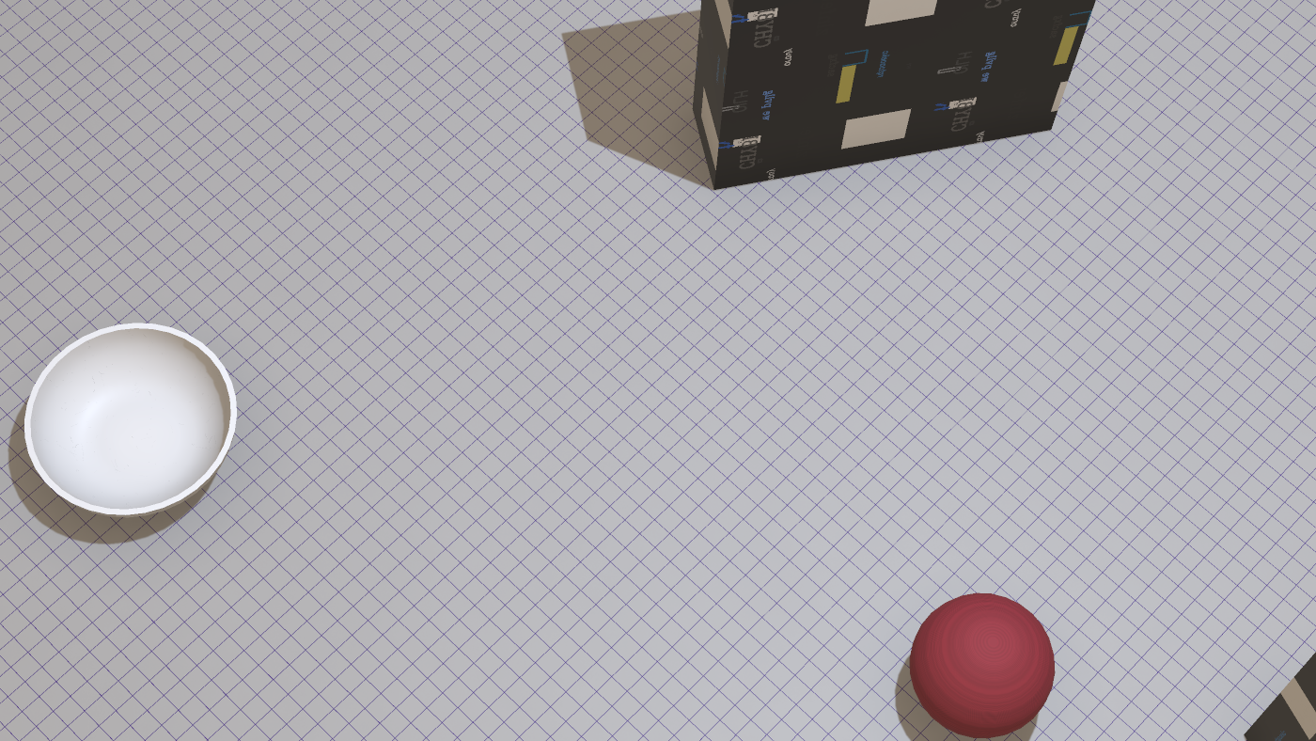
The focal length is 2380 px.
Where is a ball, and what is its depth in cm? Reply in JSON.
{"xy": [981, 666], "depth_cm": 108.9}
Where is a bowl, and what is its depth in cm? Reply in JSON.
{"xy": [131, 419], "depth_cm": 119.6}
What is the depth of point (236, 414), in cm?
116.9
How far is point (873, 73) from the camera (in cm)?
119.4
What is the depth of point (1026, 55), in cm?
121.1
